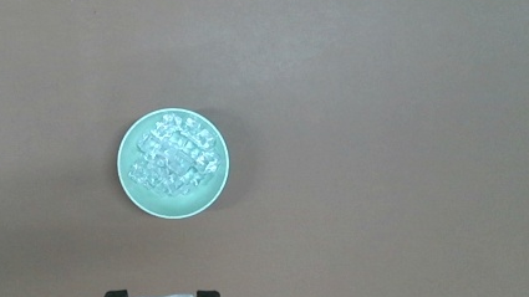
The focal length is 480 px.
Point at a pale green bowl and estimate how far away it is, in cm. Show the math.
Pixel: (169, 208)
Edges: (117, 163), (228, 163)
Size in pixels = 228 - 117 = 111 px
Actual size ≈ 13.5 cm
Distance from the camera = focal length · actual size / size in pixels = 480 · 13.5 / 111 = 58.4 cm
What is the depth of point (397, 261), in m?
0.642
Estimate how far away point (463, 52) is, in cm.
61.5
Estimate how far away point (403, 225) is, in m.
0.637
